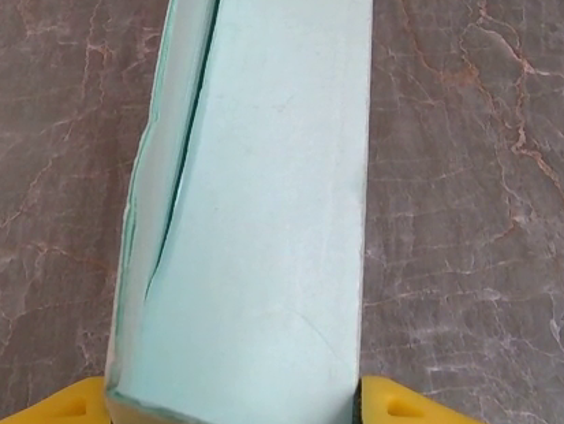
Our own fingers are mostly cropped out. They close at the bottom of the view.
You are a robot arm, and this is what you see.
**Going 10 mm along the direction the fingers point: short of the paper box seen at <251, 227> still?**
Yes

**In the tool frame, what is the left/right and up/down move toward the paper box seen at <251, 227> in millimeters?**
Right: 2 mm, then up: 25 mm

